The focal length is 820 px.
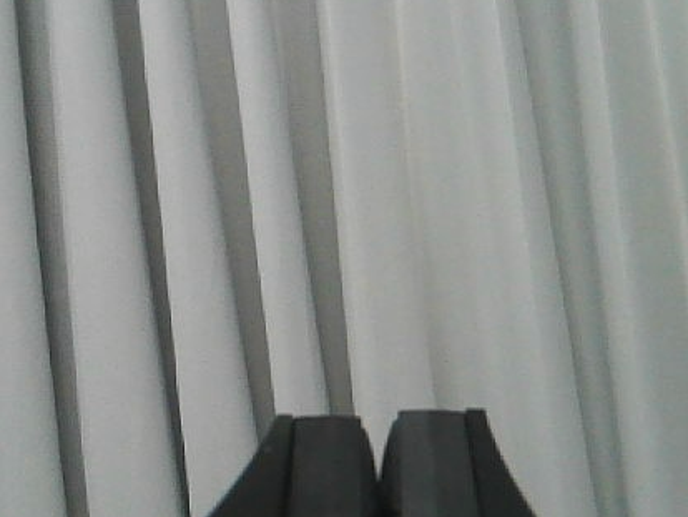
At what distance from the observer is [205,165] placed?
0.78m

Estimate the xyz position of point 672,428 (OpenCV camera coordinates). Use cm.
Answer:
(31.2, 16.1, 77.3)

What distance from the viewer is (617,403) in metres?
0.77

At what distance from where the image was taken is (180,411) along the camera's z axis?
75.9 cm

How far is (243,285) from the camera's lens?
79.1cm

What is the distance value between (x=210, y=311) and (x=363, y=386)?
6.25 inches

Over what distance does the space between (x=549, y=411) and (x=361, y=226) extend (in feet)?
0.81

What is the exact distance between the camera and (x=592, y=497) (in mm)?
768

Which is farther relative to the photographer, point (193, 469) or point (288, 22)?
point (288, 22)

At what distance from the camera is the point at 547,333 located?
30.46 inches

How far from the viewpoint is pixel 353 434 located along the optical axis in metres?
0.10

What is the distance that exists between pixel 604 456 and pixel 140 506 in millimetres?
434

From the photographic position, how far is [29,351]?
2.503ft

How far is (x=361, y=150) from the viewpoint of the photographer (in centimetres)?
78.7

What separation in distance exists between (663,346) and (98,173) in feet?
1.84

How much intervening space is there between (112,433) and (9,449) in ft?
0.29

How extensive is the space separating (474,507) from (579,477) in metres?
0.73

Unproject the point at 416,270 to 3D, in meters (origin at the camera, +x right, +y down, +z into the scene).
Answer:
(0.070, 0.012, 0.799)

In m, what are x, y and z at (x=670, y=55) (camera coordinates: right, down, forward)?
(0.334, -0.207, 0.833)
